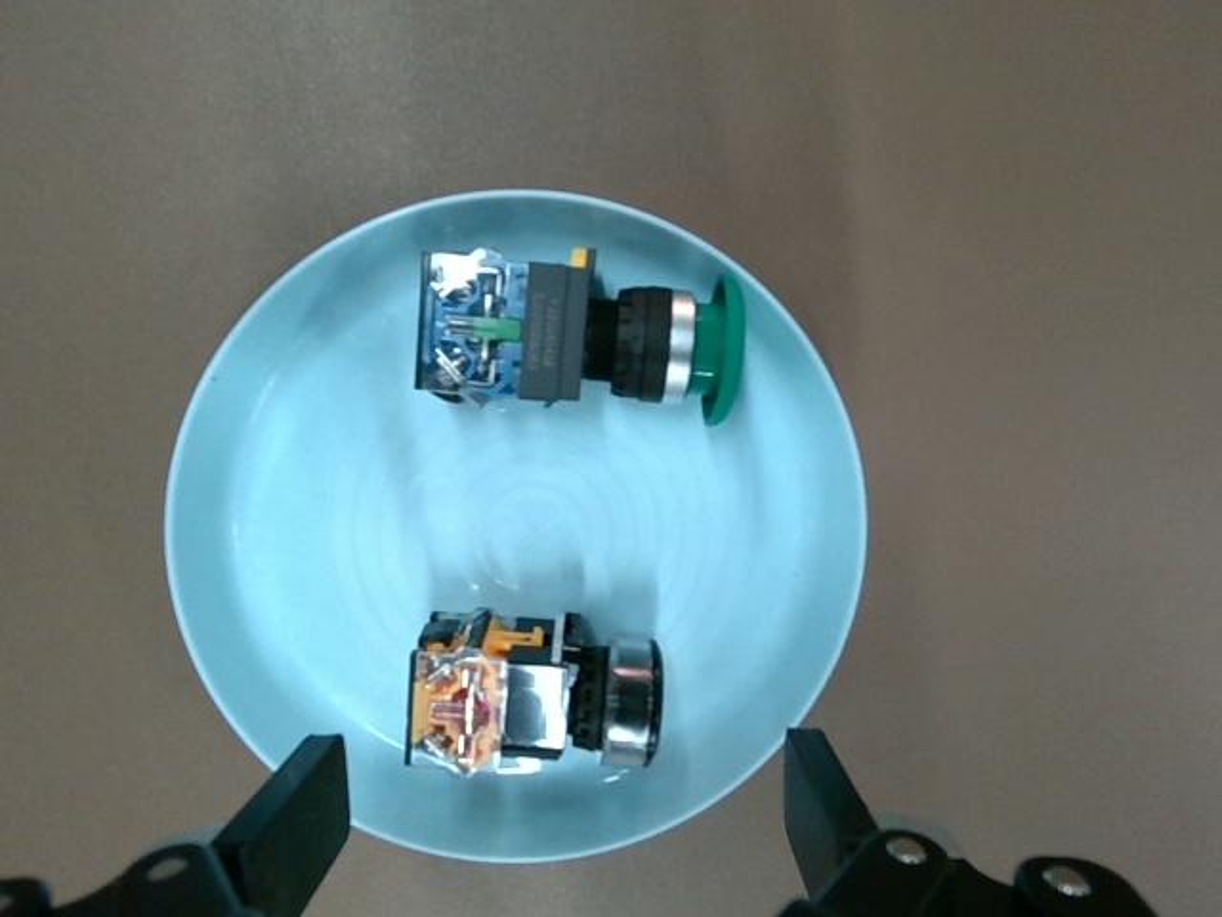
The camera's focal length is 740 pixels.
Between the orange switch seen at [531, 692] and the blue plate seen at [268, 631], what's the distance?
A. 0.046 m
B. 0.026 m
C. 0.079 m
C
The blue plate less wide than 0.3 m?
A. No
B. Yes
B
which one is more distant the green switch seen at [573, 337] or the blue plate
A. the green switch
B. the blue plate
B
